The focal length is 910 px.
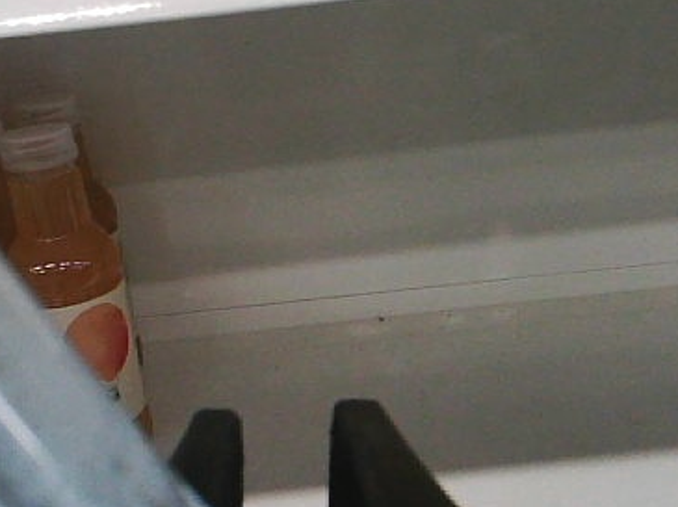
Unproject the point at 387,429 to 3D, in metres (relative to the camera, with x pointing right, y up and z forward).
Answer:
(0.006, -0.021, 0.107)

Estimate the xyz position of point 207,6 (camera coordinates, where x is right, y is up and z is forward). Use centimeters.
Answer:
(-3.7, 7.0, 25.4)

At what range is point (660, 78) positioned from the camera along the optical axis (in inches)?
23.72

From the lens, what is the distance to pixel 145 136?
0.567 m

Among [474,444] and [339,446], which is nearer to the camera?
[339,446]

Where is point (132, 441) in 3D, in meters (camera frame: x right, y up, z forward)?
(-0.017, -0.016, 0.077)

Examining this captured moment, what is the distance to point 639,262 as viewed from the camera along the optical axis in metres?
0.683

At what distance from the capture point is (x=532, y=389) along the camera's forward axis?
56.9 cm

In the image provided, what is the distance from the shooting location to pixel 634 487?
0.478 m

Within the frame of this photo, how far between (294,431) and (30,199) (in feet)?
0.668

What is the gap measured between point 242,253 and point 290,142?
0.092 m

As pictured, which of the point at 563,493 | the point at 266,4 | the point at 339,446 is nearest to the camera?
the point at 339,446

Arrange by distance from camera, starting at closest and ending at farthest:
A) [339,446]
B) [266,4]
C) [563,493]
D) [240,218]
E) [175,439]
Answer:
1. [339,446]
2. [266,4]
3. [563,493]
4. [175,439]
5. [240,218]

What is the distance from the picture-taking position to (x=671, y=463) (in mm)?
495

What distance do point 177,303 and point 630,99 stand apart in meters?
0.335

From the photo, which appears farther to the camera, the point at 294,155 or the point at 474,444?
the point at 294,155

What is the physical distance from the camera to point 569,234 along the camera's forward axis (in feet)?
2.215

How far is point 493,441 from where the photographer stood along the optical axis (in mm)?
522

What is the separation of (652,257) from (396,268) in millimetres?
193

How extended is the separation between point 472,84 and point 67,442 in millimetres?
541

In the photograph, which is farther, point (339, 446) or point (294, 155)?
point (294, 155)

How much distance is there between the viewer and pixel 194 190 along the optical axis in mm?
601

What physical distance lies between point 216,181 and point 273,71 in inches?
3.54
